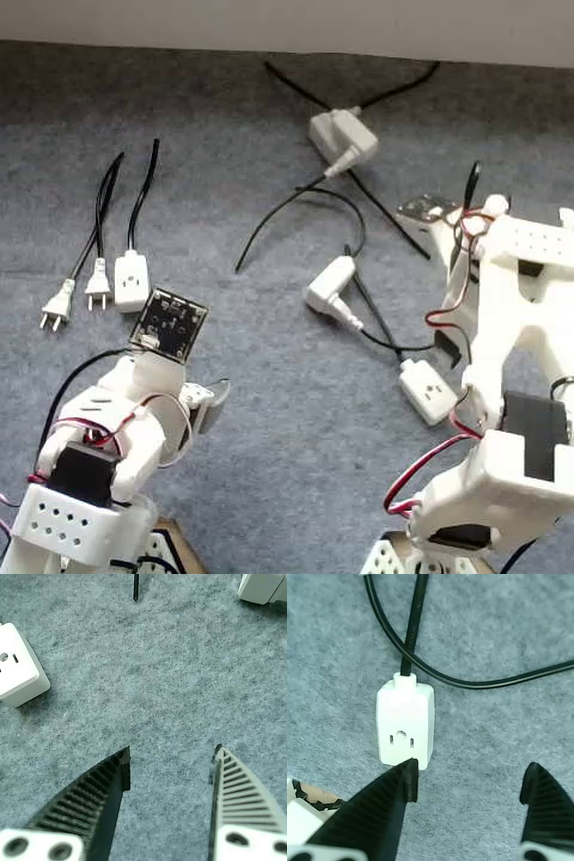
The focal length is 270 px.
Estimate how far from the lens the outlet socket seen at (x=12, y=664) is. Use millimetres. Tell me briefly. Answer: Its depth is about 166 mm.
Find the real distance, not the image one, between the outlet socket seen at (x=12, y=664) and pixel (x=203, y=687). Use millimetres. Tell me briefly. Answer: About 120 mm.
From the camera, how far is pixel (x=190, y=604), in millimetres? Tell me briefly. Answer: It's 189 mm away.
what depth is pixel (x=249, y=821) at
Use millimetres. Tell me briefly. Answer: Somewhere near 82 mm.
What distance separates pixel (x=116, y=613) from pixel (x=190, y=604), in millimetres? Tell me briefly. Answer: Roughly 52 mm in a straight line.
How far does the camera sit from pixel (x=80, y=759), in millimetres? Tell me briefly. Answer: Pixel (x=80, y=759) sits about 169 mm away.
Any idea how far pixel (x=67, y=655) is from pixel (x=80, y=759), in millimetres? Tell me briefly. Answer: They're about 72 mm apart.
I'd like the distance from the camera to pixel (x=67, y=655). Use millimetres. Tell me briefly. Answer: The camera is 187 mm from pixel (x=67, y=655).
